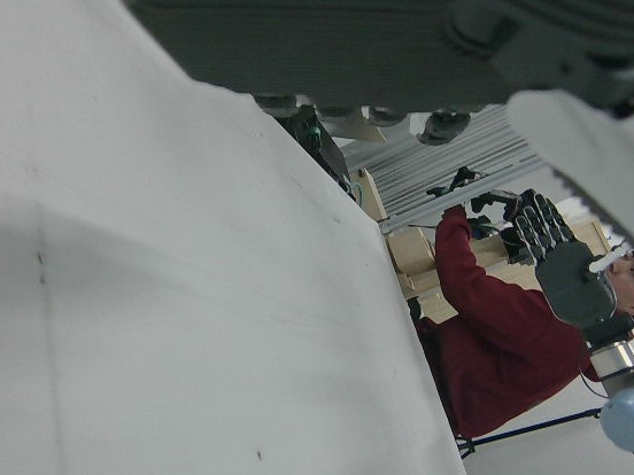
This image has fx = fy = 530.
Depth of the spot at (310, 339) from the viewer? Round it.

27 inches.

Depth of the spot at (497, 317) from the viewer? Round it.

56 inches.

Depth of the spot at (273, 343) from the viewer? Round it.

23 inches.

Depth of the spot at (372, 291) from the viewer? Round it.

44 inches.

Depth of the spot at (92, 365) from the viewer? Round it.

13 inches.

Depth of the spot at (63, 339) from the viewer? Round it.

12 inches.

